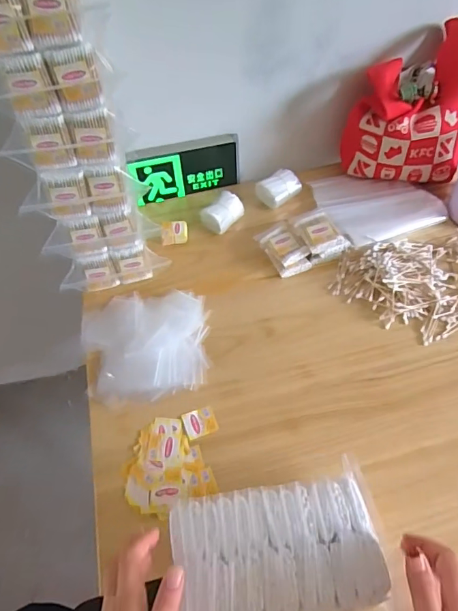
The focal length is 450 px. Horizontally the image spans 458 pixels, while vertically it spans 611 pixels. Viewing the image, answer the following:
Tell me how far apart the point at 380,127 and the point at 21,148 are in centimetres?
59.6

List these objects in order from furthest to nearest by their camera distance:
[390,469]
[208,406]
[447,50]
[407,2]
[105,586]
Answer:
[407,2] > [447,50] > [208,406] > [390,469] > [105,586]

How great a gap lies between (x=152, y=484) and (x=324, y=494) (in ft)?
0.713

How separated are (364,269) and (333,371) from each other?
19.4cm

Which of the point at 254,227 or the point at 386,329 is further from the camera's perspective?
the point at 254,227

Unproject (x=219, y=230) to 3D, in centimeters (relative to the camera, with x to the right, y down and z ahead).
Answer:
(-1.8, -13.7, 83.1)

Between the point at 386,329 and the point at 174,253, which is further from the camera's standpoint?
the point at 174,253

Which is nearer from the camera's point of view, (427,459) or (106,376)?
(427,459)

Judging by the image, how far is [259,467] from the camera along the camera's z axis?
22.95 inches

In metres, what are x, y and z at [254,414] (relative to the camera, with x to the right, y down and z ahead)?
(0.035, 0.152, 0.628)

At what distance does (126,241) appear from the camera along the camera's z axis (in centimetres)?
72.5

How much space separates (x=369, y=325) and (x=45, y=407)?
885mm

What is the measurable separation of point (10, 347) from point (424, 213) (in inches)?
47.12

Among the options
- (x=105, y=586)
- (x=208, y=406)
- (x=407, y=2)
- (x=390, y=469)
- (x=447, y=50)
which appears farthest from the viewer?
(x=407, y=2)

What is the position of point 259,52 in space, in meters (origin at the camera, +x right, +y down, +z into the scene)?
(0.053, -0.444, 0.792)

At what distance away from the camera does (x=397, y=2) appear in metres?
1.602

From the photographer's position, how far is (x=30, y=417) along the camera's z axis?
46.18 inches

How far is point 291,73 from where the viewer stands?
82.6 centimetres

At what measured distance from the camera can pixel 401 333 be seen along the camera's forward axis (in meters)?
0.677

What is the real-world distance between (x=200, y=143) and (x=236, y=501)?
63.8 centimetres

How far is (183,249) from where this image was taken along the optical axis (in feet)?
2.697

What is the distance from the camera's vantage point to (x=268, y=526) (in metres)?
0.463

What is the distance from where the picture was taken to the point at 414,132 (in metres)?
0.802
